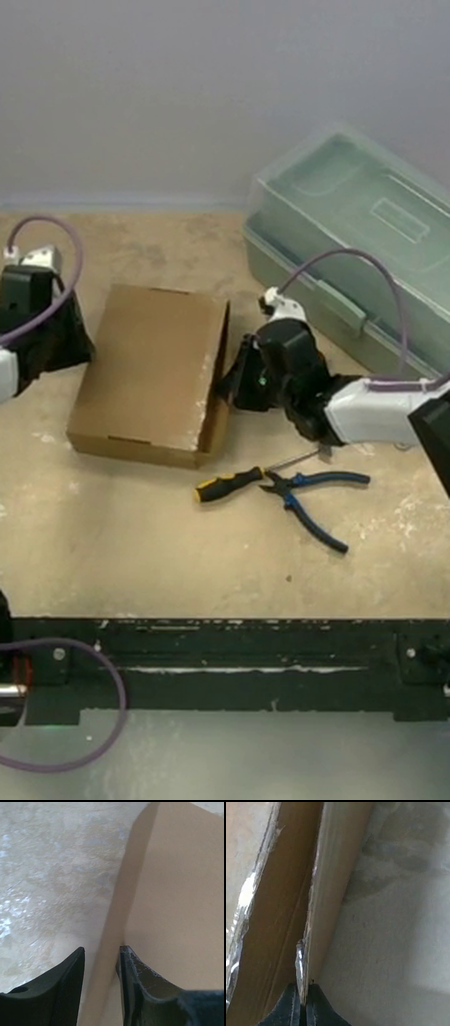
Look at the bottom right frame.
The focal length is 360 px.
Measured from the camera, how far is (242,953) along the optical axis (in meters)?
0.120

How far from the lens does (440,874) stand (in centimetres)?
15.3

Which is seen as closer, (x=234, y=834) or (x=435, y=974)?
(x=234, y=834)

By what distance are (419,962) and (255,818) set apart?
3.53 inches

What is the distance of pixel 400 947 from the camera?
0.160m

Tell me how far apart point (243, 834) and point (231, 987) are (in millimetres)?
53

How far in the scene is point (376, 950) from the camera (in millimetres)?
165

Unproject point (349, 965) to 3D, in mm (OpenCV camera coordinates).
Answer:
(5, 24, 170)

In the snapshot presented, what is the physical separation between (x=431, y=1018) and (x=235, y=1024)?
8.1 cm

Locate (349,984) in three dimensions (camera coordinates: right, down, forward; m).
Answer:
(0.005, 0.033, 0.170)

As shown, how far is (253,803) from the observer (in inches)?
4.71

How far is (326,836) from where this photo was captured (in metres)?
0.125

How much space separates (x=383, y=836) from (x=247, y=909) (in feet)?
0.254

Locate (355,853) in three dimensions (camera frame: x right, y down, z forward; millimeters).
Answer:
(8, -28, 165)

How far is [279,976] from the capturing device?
134mm

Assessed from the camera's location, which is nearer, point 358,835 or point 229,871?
point 229,871

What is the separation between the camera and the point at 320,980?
17.7 centimetres

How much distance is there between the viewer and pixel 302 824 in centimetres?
12.3

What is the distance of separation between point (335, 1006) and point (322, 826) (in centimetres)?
9.0
